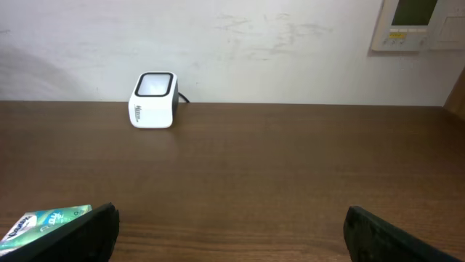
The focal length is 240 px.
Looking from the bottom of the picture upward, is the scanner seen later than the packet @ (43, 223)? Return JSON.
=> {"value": "yes"}
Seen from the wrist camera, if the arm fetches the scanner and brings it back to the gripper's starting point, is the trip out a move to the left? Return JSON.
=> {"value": "yes"}
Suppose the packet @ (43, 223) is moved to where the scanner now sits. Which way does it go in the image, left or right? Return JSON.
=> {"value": "right"}
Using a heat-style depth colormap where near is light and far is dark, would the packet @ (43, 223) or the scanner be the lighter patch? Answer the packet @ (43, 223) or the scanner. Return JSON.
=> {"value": "the packet"}
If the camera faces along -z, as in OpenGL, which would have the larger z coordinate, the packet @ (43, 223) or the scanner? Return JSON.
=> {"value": "the packet"}
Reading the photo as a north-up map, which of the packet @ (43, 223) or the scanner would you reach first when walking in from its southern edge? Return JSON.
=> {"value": "the packet"}
